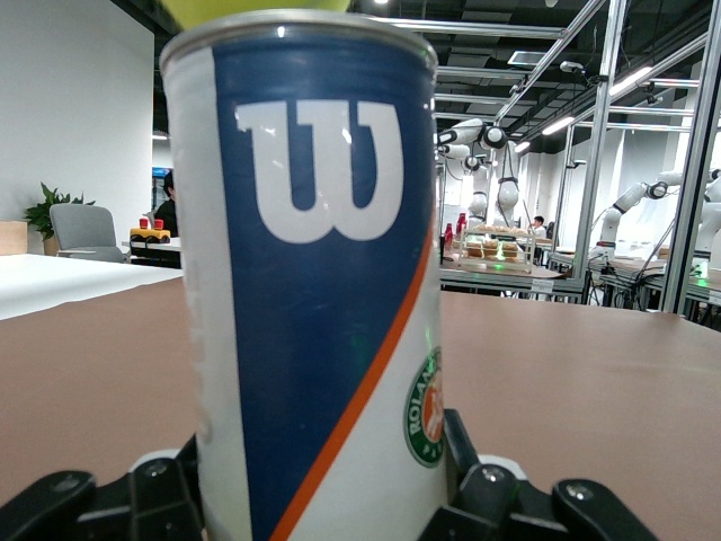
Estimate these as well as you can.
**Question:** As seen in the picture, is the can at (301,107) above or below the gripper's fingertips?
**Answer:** above

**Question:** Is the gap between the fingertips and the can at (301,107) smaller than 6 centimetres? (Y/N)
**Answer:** N

